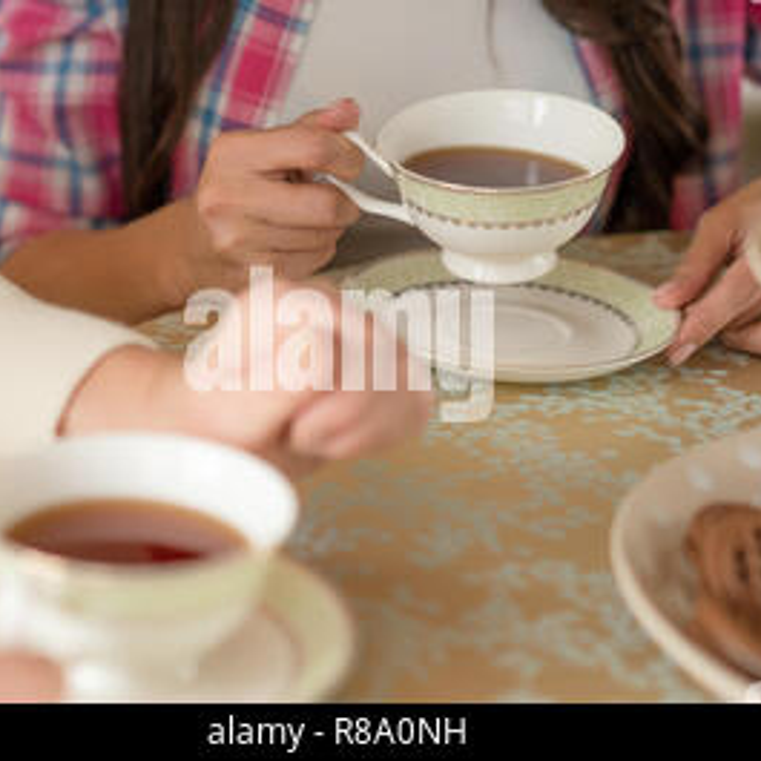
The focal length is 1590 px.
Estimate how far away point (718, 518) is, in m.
0.81
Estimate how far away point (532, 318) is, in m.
1.15
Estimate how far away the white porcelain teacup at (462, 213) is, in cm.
108.3
